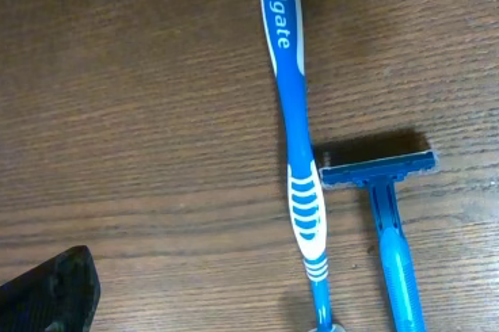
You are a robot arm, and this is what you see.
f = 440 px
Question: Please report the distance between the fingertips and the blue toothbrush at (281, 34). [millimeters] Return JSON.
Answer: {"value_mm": 80}

